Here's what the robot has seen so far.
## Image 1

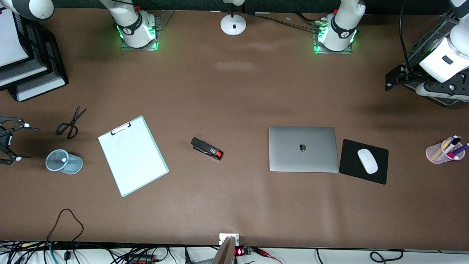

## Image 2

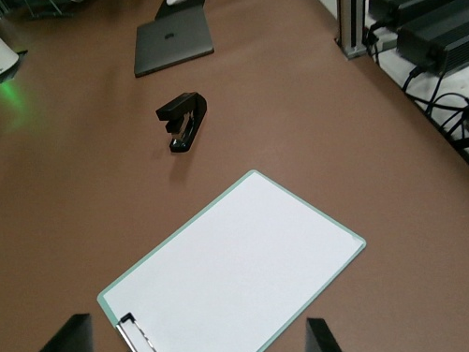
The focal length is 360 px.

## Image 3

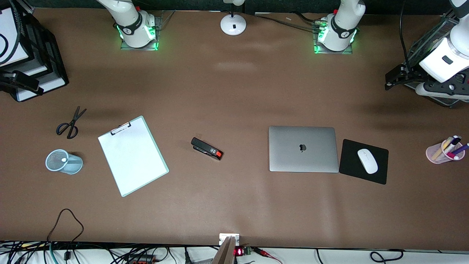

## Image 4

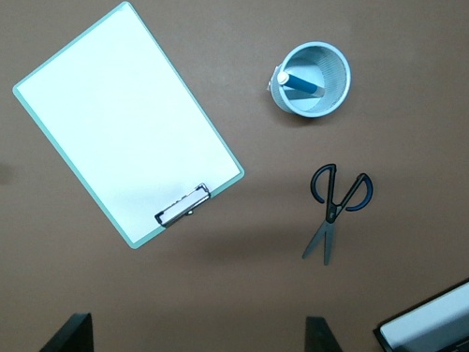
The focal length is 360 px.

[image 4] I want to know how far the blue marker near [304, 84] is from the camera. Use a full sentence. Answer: Measured from the camera, the blue marker near [304, 84] is 0.479 m away.
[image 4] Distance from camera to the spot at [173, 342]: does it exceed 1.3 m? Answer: No.
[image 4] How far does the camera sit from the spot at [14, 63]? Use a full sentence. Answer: As far as I can tell, the spot at [14, 63] is 0.540 m from the camera.
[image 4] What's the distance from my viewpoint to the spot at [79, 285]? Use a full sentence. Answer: The spot at [79, 285] lies at roughly 0.588 m from the camera.
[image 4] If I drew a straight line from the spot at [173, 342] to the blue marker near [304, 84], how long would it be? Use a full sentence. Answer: Going straight from the spot at [173, 342] to the blue marker near [304, 84] covers 0.466 m.
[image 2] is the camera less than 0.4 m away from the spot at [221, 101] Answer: No.
